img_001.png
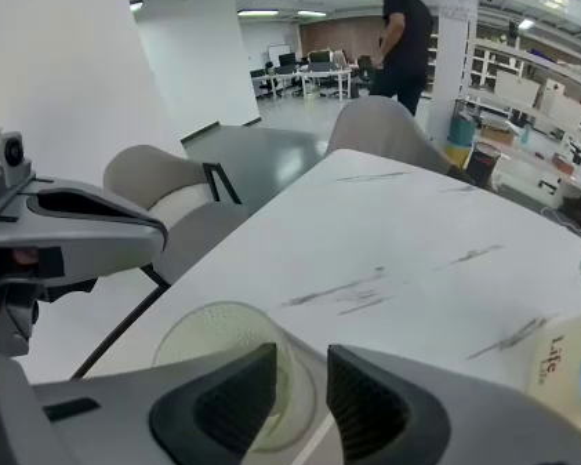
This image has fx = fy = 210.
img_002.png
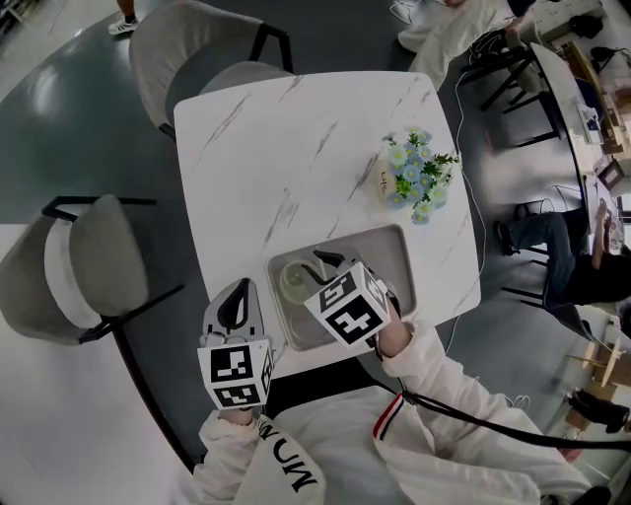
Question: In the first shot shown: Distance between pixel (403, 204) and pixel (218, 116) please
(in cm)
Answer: 423.1 cm

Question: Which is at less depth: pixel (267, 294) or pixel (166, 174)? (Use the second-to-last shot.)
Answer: pixel (267, 294)

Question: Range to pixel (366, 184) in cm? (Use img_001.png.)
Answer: 36.8 cm

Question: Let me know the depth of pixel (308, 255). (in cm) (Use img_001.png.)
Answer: 27.2 cm

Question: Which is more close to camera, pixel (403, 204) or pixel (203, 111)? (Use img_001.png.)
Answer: pixel (403, 204)

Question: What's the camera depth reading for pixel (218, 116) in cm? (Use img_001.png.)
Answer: 359.9 cm

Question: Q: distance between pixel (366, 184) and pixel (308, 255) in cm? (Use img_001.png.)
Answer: 19.4 cm

